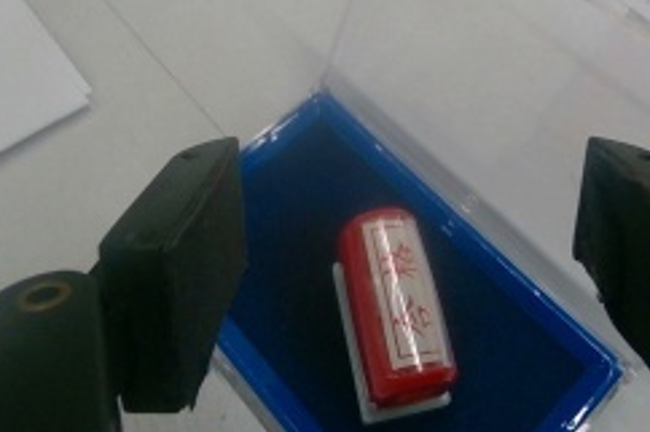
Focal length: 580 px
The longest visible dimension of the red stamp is 2.1 inches.
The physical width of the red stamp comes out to 1.0 inches.
